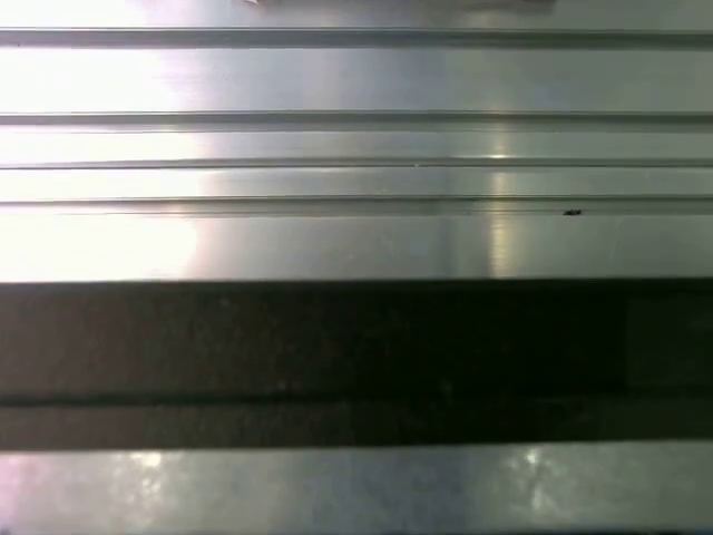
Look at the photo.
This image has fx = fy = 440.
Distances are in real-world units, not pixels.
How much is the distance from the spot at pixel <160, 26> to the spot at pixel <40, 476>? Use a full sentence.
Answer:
The real-world distance between the spot at pixel <160, 26> and the spot at pixel <40, 476> is approximately 203 mm.
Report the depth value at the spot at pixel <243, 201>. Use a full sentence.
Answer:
Measured from the camera, the spot at pixel <243, 201> is 211 mm away.
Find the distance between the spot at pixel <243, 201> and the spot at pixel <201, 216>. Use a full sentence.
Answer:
The spot at pixel <243, 201> and the spot at pixel <201, 216> are 21 mm apart.
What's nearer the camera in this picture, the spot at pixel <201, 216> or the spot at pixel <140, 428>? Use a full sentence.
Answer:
Between the spot at pixel <201, 216> and the spot at pixel <140, 428>, the lens is nearest to the spot at pixel <140, 428>.
